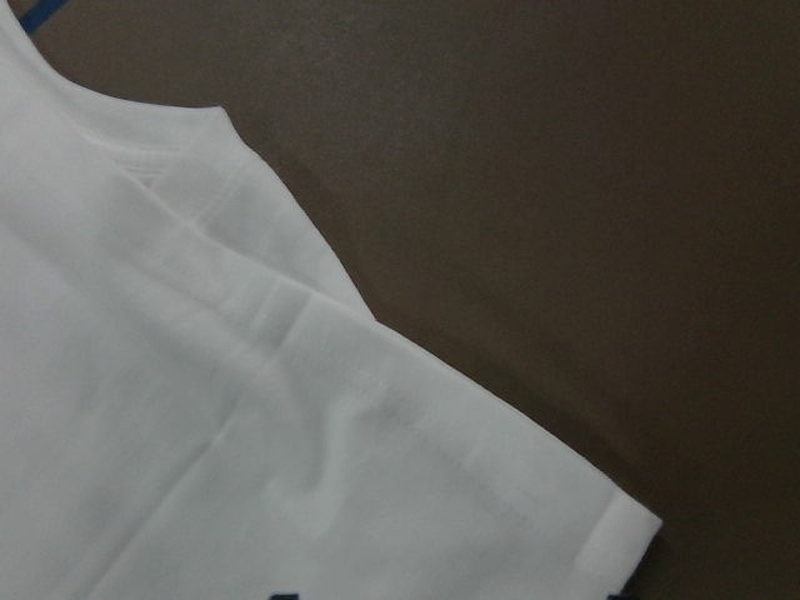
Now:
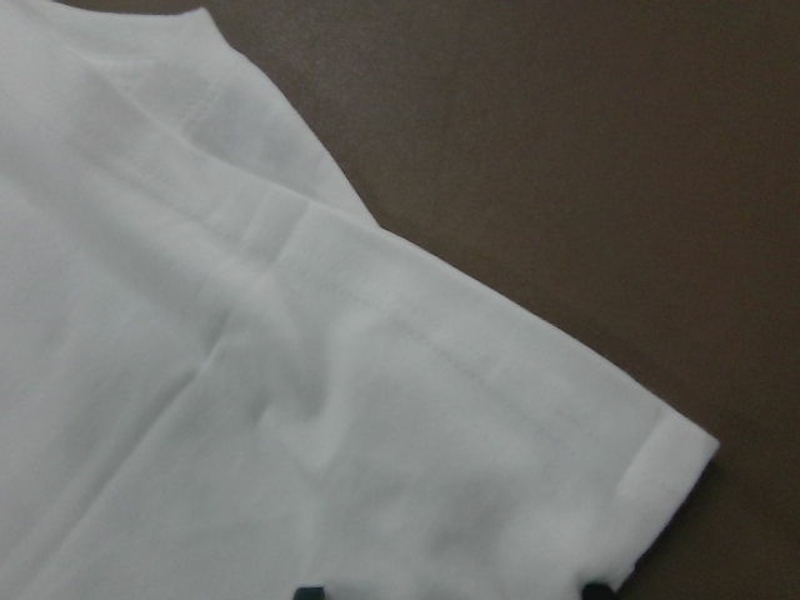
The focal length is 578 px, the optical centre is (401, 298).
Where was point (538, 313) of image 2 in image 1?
[510, 404]
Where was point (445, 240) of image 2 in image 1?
[431, 334]
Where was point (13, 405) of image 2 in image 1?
[47, 468]
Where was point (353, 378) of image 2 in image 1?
[347, 456]
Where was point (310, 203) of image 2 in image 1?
[313, 294]
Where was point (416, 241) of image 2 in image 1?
[406, 334]
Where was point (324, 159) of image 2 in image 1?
[326, 255]
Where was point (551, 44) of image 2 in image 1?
[530, 157]
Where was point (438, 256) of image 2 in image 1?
[424, 348]
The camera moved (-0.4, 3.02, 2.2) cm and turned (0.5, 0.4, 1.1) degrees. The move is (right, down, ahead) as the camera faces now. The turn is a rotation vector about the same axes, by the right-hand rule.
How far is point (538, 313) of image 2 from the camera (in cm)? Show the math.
Match in image 1: (510, 404)
Lens distortion: small
With the camera's turn undone = (510, 404) rotated by (-0.5, -0.4, -1.1) degrees = (508, 407)
Disparity in y = 407 - 313 = 94 px
Pixels from centre = 407 - 298 = 109 px
Depth = (focal length * move down - pixels from centre * move ahead) / disparity = (578 * 3.02 - 109 * 2.2) / 94 = (1745.56 - 239.8) / 94 = 1505.76 / 94 = 16.0 cm
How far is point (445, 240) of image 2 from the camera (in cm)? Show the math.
Match in image 1: (431, 334)
Lens distortion: small
With the camera's turn undone = (431, 334) rotated by (-0.5, -0.4, -1.1) degrees = (428, 339)
Disparity in y = 339 - 240 = 99 px
Pixels from centre = 339 - 298 = 41 px
Depth = (focal length * move down - pixels from centre * move ahead) / disparity = (578 * 3.02 - 41 * 2.2) / 99 = (1745.56 - 90.2) / 99 = 1655.36 / 99 = 16.7 cm
